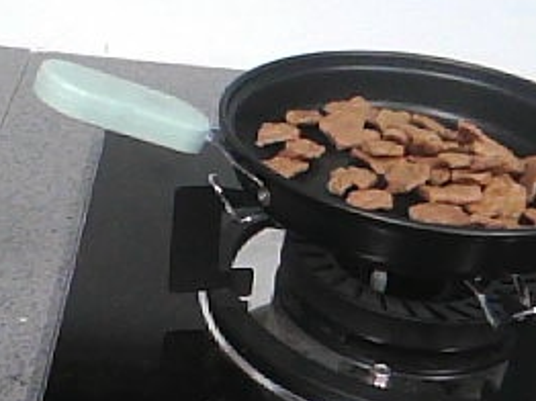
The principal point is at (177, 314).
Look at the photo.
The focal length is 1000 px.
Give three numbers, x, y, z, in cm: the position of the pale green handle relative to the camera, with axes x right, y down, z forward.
(-2.5, -7.2, 33.3)

